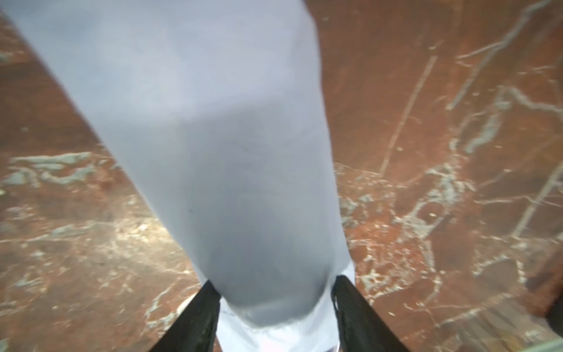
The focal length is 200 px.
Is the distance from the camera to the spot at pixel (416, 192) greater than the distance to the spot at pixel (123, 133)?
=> yes
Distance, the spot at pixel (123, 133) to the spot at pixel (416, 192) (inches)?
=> That's roughly 6.3 inches.
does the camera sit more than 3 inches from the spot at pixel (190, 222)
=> yes
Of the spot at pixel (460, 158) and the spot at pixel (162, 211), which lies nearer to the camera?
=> That's the spot at pixel (162, 211).
